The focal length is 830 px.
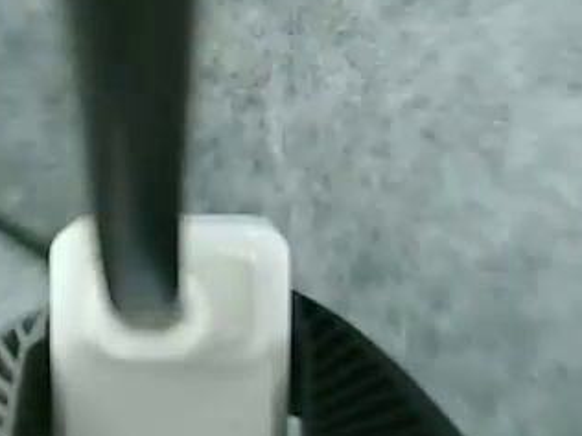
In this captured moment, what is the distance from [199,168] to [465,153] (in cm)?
4.9

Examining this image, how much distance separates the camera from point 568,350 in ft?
0.550

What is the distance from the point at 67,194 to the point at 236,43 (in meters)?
0.047

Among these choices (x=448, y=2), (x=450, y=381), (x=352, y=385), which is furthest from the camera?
(x=450, y=381)

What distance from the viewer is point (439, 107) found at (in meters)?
0.154

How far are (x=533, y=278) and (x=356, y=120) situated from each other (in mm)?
45

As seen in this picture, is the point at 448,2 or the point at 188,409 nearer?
the point at 188,409

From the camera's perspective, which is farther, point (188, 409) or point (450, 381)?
point (450, 381)

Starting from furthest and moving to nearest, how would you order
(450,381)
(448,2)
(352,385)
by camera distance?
(450,381)
(448,2)
(352,385)

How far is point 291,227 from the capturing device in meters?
0.164

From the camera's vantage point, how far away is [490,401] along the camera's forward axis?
0.565 ft

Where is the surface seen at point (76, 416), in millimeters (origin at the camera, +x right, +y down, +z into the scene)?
(-28, 26, 108)

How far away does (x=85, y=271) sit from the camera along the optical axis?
0.106 metres

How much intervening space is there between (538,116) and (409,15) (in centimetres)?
2.9

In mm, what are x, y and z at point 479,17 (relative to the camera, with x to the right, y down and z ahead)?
(32, -35, 148)

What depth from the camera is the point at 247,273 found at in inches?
4.21

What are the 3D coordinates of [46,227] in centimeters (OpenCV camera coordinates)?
(-5.0, 0.2, 16.7)

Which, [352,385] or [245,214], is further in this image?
[245,214]

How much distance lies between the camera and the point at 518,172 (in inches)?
6.19

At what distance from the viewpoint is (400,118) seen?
15.5cm

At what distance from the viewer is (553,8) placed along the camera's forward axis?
0.147 metres
